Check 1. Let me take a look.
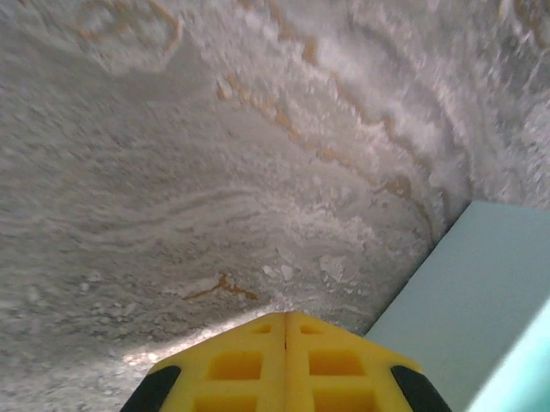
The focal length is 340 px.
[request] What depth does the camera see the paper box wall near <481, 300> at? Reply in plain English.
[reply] About 9.3 centimetres from the camera.
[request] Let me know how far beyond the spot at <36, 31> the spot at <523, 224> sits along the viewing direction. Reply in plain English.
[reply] Depth difference is 2.9 centimetres.
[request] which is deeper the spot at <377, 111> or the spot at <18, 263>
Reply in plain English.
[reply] The spot at <377, 111>, I'd say.
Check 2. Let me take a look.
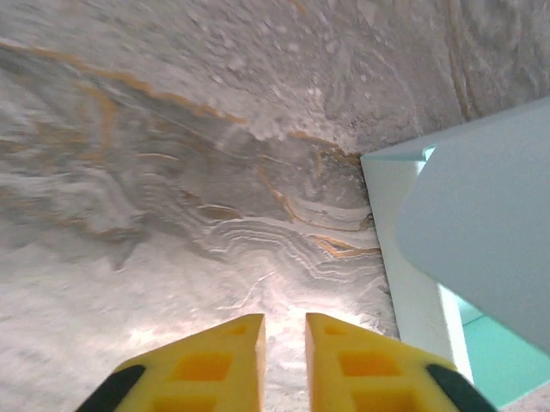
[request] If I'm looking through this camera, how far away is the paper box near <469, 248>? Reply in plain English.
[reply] Close to 6.5 centimetres.
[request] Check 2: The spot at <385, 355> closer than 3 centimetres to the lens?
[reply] No.
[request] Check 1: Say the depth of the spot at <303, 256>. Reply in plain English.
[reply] About 10.4 centimetres.
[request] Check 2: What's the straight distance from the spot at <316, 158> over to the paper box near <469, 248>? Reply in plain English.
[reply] Approximately 8.1 centimetres.
